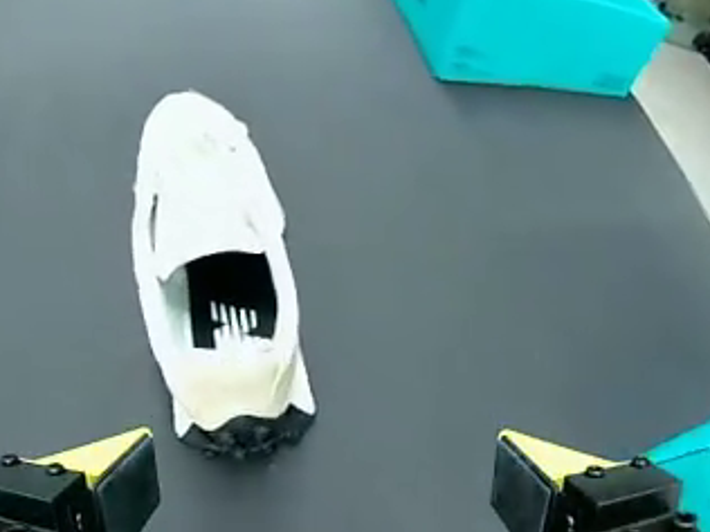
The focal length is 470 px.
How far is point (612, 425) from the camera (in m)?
0.320
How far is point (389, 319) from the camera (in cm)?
35.0
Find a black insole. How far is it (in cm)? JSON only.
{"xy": [234, 281], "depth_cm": 31.0}
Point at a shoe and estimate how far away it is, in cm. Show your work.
Position in the image: (210, 221)
Edges: (138, 287), (287, 263)
Size in pixels = √((287 - 138)² + (287 - 263)²) = 151 px
Actual size ≈ 8.6 cm
Depth = focal length × actual size / size in pixels = 470 × 8.6 / 151 = 26.8 cm
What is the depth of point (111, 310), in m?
0.332
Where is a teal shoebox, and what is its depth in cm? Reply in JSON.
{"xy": [574, 30], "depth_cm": 43.0}
